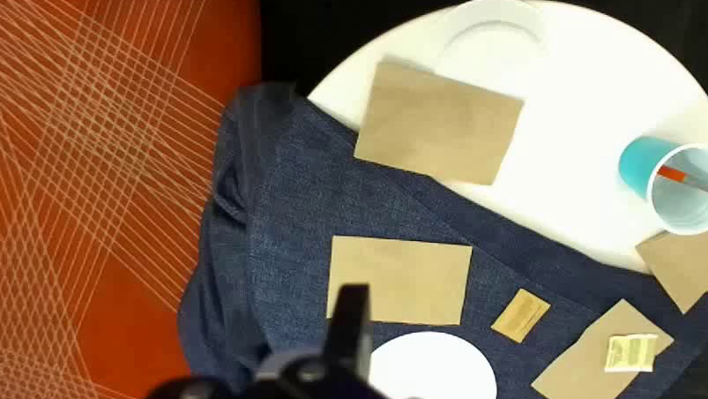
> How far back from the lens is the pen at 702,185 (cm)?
63.4
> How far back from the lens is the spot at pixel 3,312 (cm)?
106.9
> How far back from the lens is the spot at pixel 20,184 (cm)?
100.7
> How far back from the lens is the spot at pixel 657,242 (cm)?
76.4
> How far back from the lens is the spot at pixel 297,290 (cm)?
77.5
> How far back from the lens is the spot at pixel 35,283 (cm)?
105.4
